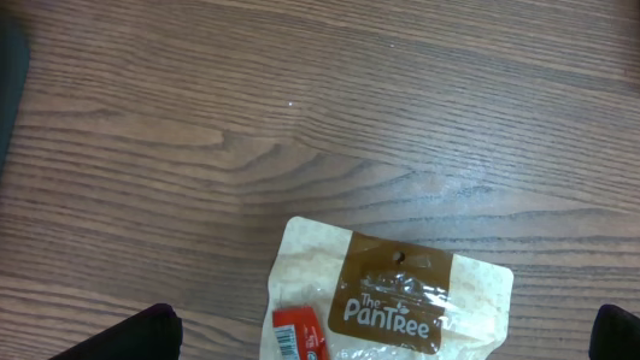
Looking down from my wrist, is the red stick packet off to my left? yes
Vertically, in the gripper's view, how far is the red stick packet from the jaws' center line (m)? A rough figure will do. Looks like 0.11 m down.
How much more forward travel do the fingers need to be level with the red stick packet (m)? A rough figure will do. That'd be 0.10 m.
